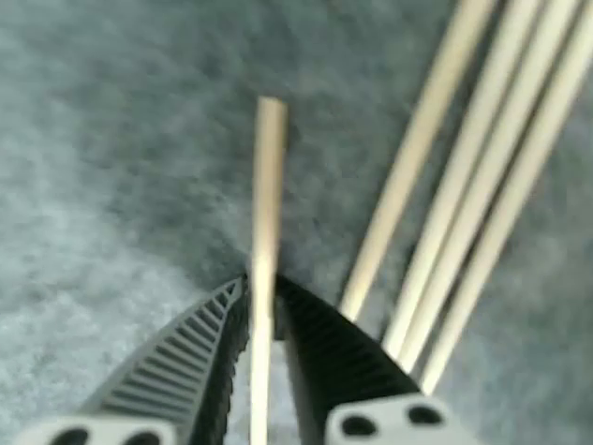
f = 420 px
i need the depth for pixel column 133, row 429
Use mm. Close to 71 mm.
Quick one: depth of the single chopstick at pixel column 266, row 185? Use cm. 11.1 cm.
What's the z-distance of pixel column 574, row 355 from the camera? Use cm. Maybe 15.3 cm.
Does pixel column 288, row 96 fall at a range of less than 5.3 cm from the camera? no
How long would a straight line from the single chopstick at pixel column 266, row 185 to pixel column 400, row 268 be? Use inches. Best guess: 2.0 in.
